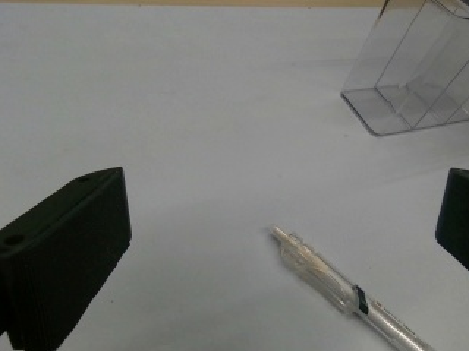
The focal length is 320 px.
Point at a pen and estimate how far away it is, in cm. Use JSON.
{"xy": [302, 259], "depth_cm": 17.8}
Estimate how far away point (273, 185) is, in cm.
21.0
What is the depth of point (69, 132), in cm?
20.1
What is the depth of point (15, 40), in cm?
24.2
